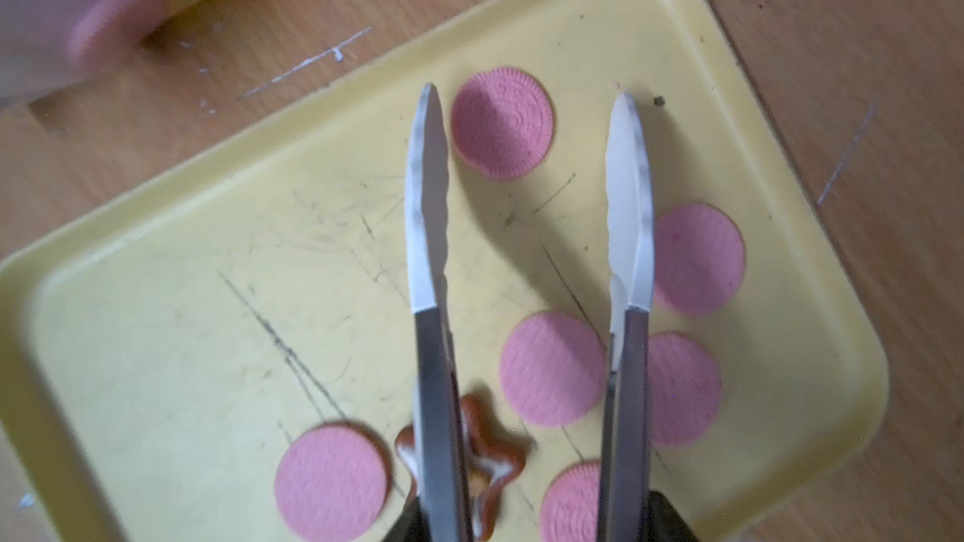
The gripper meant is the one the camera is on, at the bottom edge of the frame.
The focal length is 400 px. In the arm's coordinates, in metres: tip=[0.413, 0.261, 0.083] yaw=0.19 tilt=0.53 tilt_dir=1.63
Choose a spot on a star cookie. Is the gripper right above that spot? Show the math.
Star cookie: at (492, 464)
Spot straight below the gripper: (516, 432)
Error right in the picture ≈ -0.010 m
Error up in the picture ≈ -0.008 m
Picture right, in the arm's axes = (cos(yaw), sin(yaw)) = (cos(0.19), sin(0.19)) = (0.982, 0.189)
Picture up, in the arm's axes = (-sin(yaw), cos(yaw)) = (-0.189, 0.982)
Move = error right * picture right + error up * picture up = -0.010 * (0.982, 0.189) + (-0.008) * (-0.189, 0.982) = (-0.008, -0.010) m
Goal = tip + move = (0.413, 0.261) + (-0.008, -0.010) = (0.405, 0.251) m
Distance to move = sqrt((-0.008)^2 + (-0.010)^2) = 0.013 m
Lined up (within 0.02 m)? 0.013 < 0.02, so yes
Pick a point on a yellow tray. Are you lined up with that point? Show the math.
Yellow tray: at (136, 305)
Spot straight below the gripper: (516, 432)
Error right in the picture ≈ -0.150 m
Error up in the picture ≈ 0.047 m
Picture right, in the arm's axes = (cos(yaw), sin(yaw)) = (cos(0.19), sin(0.19)) = (0.982, 0.189)
Picture up, in the arm's axes = (-sin(yaw), cos(yaw)) = (-0.189, 0.982)
Move = error right * picture right + error up * picture up = -0.150 * (0.982, 0.189) + 0.047 * (-0.189, 0.982) = (-0.156, 0.018) m
Goal = tip + move = (0.413, 0.261) + (-0.156, 0.018) = (0.257, 0.279) m
Distance to move = sqrt((-0.156)^2 + 0.018^2) = 0.157 m
Lined up (within 0.02 m)? 0.157 >= 0.02, so no
